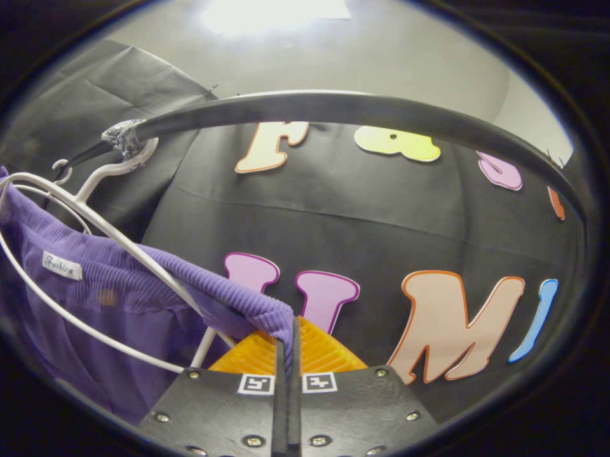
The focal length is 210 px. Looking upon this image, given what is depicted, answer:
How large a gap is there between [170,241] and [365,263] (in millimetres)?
513

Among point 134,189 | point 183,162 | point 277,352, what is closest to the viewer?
point 277,352

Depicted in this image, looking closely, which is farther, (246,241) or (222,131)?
(222,131)

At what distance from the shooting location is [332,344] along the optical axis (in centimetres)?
9.4

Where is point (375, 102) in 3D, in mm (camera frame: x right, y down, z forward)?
(33, -63, 69)

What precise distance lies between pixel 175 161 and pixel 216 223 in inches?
14.09

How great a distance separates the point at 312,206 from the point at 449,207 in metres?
0.31

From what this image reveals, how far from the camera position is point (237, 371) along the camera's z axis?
0.07 metres

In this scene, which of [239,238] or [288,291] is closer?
[288,291]

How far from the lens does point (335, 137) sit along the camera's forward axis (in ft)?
1.69

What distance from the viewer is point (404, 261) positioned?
34.9cm

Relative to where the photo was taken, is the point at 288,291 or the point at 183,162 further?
the point at 183,162

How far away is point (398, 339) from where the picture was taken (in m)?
0.29

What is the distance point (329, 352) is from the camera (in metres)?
0.09

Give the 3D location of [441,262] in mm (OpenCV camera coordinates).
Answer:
(267, 72, 327)

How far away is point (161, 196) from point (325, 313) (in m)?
0.63

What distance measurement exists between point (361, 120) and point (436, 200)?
1.310 feet

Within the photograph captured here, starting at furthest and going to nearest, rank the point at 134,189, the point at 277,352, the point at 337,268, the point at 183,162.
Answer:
1. the point at 183,162
2. the point at 134,189
3. the point at 337,268
4. the point at 277,352

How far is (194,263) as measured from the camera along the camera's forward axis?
45.1cm

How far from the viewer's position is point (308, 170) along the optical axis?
0.49 m

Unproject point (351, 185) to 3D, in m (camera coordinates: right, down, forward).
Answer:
(0.105, -0.109, 0.442)

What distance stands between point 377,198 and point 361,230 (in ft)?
0.30

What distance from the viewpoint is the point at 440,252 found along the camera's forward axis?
33.4 centimetres
